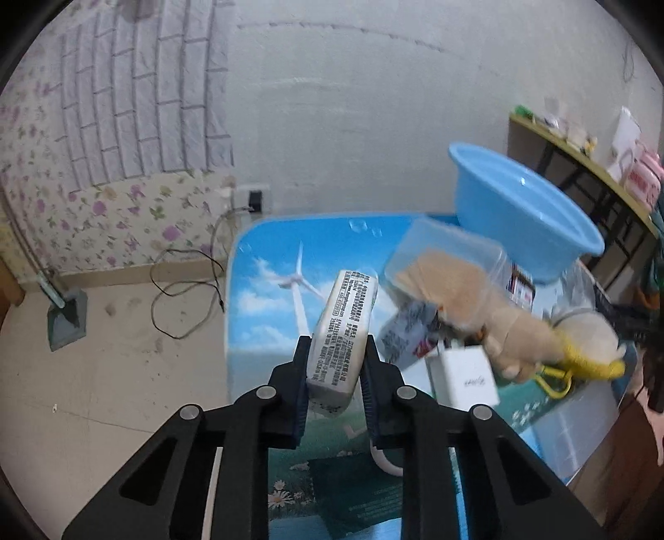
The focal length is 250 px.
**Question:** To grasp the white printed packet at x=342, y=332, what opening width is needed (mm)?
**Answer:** 23 millimetres

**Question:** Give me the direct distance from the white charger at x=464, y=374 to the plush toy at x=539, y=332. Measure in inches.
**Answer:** 2.5 inches

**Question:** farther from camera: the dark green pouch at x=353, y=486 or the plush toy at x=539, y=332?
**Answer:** The plush toy

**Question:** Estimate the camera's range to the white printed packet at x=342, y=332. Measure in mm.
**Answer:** 108 millimetres

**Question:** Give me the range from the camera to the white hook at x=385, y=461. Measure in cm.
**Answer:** 11.7 centimetres

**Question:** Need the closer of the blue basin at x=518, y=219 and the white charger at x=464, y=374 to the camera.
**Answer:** The white charger

